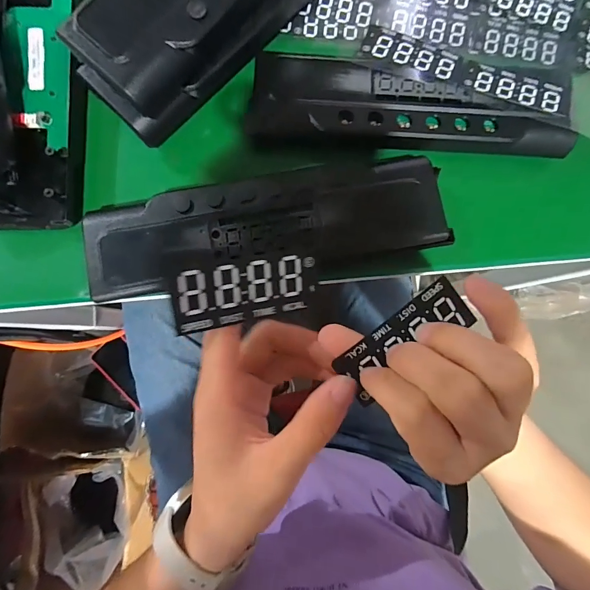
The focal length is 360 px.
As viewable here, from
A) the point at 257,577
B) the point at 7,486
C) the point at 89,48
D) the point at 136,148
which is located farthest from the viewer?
the point at 7,486

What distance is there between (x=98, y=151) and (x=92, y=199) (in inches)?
1.70

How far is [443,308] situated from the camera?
190 millimetres

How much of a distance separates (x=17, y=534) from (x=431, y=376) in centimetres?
114.9

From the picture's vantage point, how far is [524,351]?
15.6cm

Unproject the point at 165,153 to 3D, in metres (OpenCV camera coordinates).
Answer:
(-0.104, -0.114, 0.283)

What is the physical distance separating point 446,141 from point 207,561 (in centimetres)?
31.7

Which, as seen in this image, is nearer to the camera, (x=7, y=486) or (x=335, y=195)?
(x=335, y=195)

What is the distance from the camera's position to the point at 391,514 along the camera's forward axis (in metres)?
0.35

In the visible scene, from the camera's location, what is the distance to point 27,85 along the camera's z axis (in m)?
0.27

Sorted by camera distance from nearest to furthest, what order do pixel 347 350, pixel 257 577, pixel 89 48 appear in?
pixel 347 350
pixel 89 48
pixel 257 577

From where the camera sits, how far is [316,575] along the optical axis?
0.25 metres

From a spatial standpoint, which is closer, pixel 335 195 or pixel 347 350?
pixel 347 350

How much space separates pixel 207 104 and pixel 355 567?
0.37m

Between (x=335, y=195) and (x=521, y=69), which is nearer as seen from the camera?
(x=335, y=195)

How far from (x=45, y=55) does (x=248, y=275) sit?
25.8 centimetres

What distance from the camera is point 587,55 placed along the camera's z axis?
28.8 cm

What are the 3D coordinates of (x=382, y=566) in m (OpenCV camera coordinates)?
(0.061, 0.191, 0.255)

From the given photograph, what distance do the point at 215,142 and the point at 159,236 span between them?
0.329 feet

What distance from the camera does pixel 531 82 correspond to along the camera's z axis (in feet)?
0.87

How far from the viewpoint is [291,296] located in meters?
0.19

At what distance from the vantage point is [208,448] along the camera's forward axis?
0.590 ft

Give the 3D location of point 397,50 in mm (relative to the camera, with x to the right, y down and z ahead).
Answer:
(78, -186, 267)
